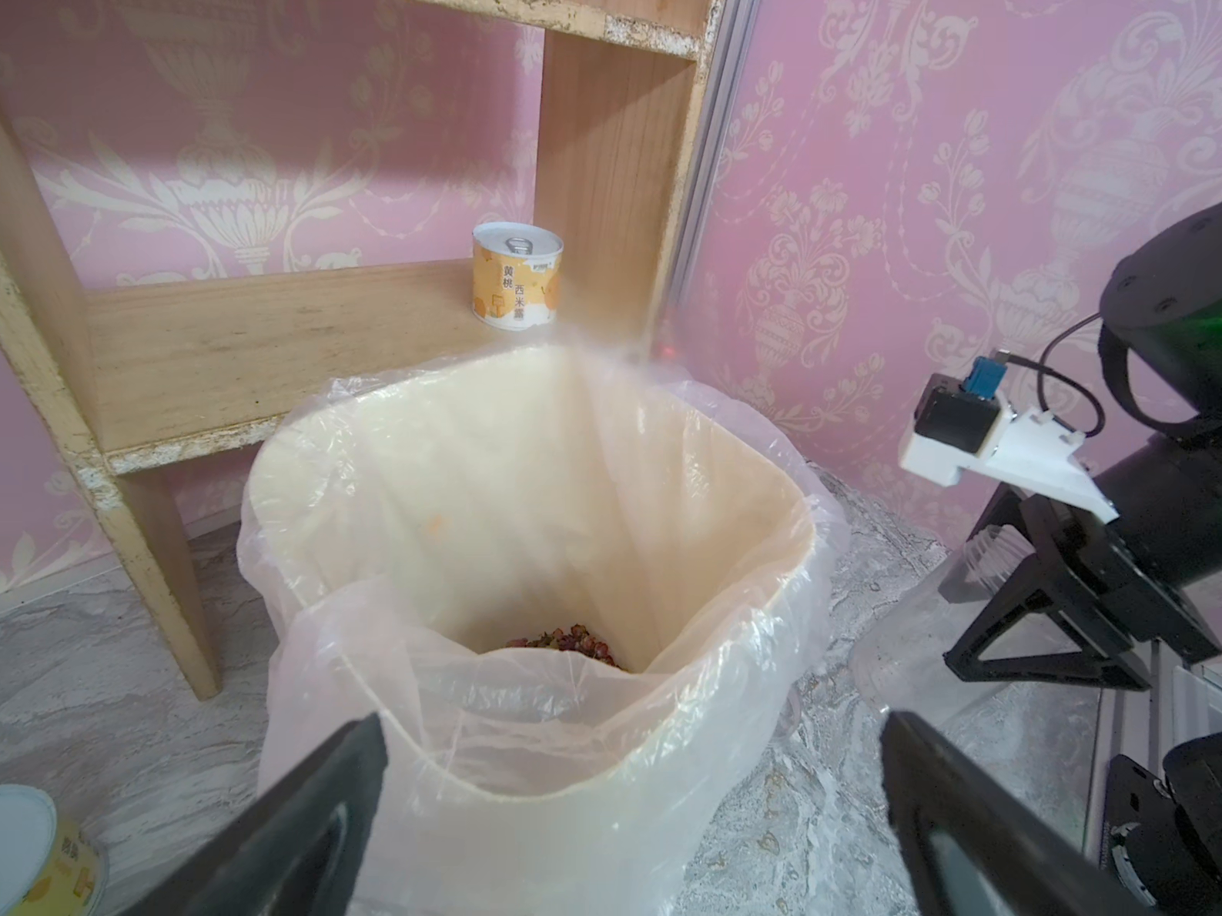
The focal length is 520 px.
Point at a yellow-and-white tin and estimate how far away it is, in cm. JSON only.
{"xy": [517, 250], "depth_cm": 41.4}
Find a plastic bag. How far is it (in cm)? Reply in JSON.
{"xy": [477, 503], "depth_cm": 34.1}
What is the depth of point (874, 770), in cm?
43.5
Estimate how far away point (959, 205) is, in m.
0.613
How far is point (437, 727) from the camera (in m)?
0.150
